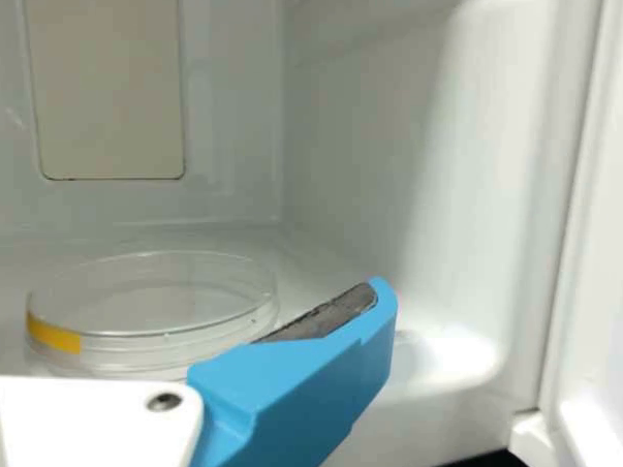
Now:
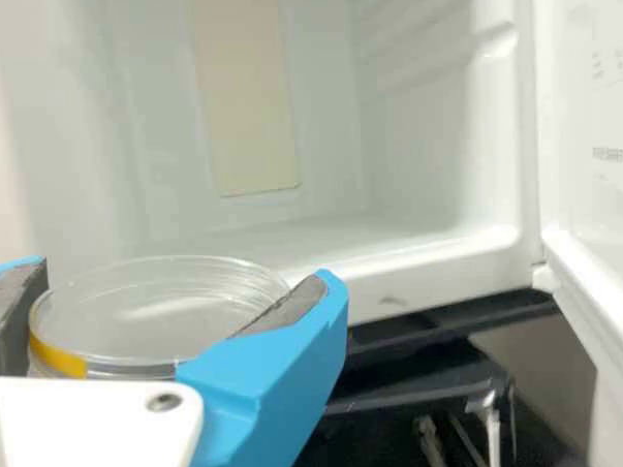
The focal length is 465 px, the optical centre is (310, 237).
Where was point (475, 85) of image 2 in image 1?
[460, 33]
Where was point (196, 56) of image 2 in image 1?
out of view
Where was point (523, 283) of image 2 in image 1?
[493, 445]
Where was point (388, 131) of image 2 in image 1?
[310, 89]
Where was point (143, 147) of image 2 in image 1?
out of view
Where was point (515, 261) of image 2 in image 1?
[485, 408]
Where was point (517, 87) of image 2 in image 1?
[554, 52]
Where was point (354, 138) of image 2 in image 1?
[264, 90]
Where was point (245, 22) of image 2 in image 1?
out of view
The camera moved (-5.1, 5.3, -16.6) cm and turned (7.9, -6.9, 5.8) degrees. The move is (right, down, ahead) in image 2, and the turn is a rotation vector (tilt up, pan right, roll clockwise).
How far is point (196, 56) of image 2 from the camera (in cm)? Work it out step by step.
In image 1: out of view, so can't triangulate
Depth ≈ 50.4 cm
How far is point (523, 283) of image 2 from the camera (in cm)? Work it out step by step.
In image 1: (493, 445)
Lens distortion: small
With the camera's turn undone = (493, 445) rotated by (-7.9, 6.9, -5.8) degrees = (606, 518)
Parallax in y = 518 − 283 = 235 px
Pixels from centre = 518 − 237 = 281 px
Depth = (focal length × move down − pixels from centre × move ahead) ÷ parallax = (465 × 5.3 − 281 × (-16.6)) ÷ 235 = (2464.5 − (-4664.6)) ÷ 235 = 7129.1 ÷ 235 = 30.3 cm
